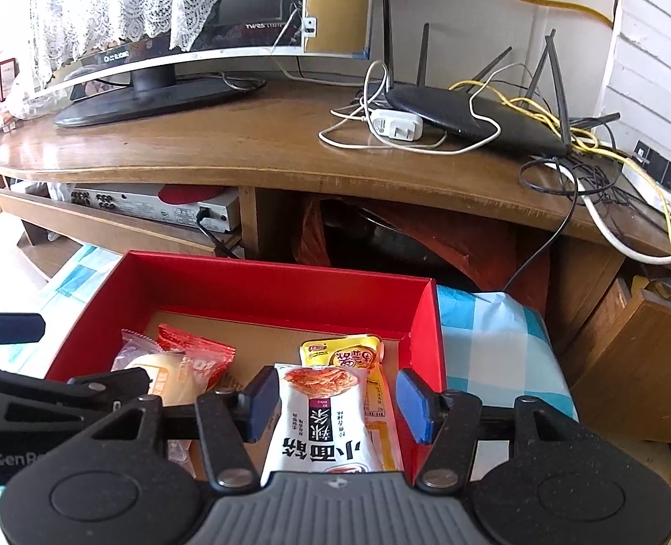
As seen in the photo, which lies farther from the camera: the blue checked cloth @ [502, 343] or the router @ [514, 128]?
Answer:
The router
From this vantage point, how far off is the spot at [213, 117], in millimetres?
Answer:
Around 409 millimetres
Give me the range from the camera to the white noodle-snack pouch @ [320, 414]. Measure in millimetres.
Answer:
Around 200 millimetres
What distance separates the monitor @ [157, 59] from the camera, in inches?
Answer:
Around 17 inches
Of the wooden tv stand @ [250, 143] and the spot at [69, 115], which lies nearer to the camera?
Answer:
The wooden tv stand @ [250, 143]
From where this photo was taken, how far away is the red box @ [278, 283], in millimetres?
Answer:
Around 288 millimetres
